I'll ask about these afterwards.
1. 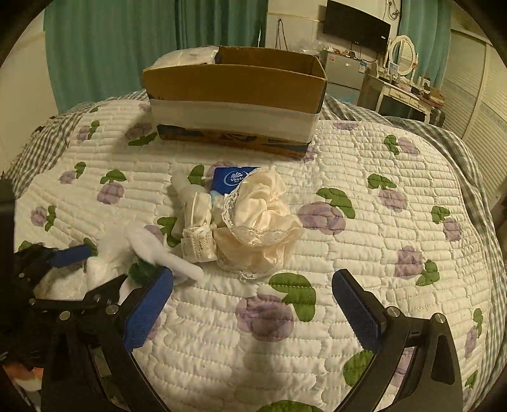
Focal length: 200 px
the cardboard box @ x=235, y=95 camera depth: 18 centimetres
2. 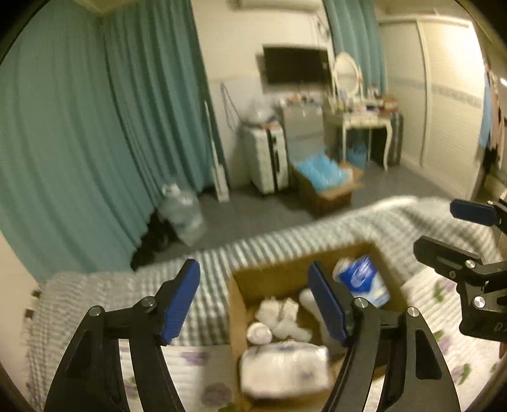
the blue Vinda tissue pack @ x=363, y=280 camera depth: 21 centimetres
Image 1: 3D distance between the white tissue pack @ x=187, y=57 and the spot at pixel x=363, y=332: 28 centimetres
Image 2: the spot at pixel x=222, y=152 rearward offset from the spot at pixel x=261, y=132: 43 centimetres
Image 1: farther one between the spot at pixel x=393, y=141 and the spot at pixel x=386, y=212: the spot at pixel x=393, y=141
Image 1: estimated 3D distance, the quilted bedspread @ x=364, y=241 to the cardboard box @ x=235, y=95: 20 centimetres
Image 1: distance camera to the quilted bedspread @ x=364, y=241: 17 centimetres
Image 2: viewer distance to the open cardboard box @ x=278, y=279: 27 centimetres
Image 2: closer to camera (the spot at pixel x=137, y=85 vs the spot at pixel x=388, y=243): the spot at pixel x=388, y=243
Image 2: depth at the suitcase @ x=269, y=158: 161 centimetres
